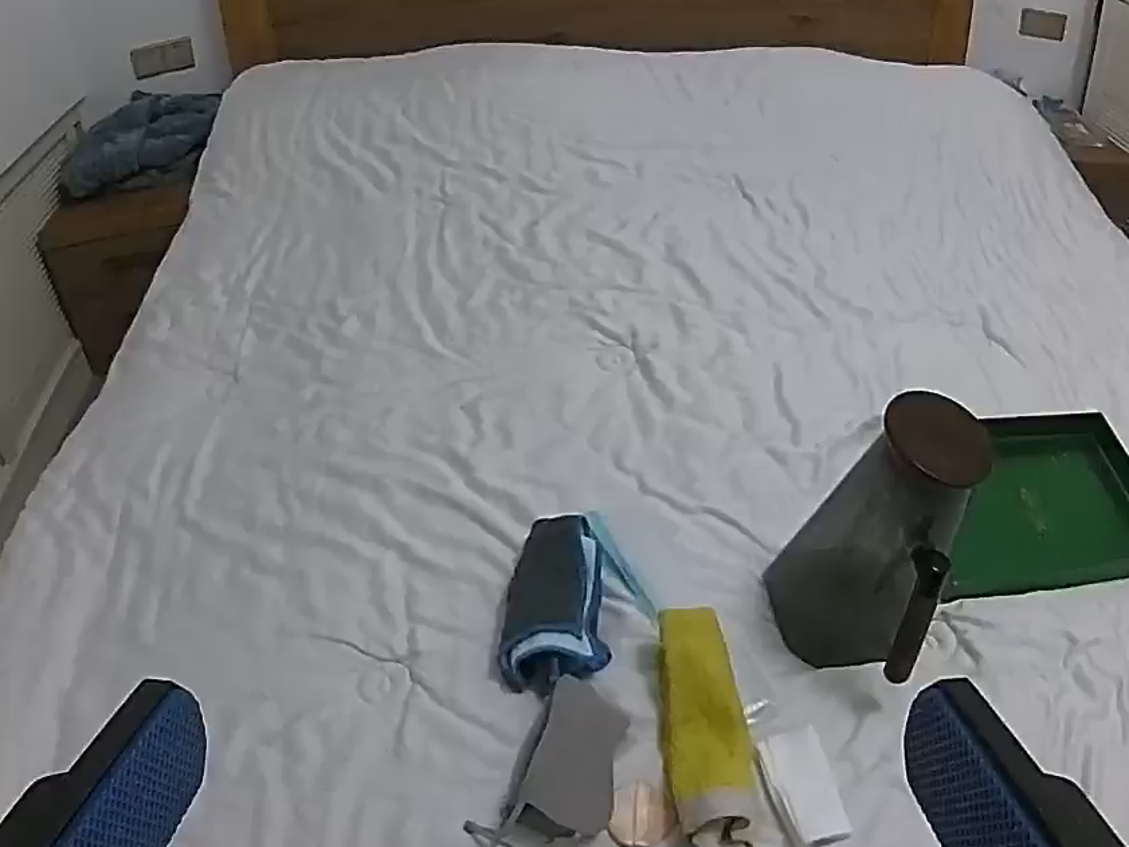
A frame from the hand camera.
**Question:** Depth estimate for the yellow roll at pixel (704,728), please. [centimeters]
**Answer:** 57.7 centimeters

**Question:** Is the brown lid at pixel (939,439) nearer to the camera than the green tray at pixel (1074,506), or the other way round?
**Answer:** the brown lid

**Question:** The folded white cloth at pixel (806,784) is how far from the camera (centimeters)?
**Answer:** 57.8 centimeters

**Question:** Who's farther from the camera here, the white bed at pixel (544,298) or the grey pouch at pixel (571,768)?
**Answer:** the white bed

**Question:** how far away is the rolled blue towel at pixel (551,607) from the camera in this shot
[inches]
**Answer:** 26.1 inches

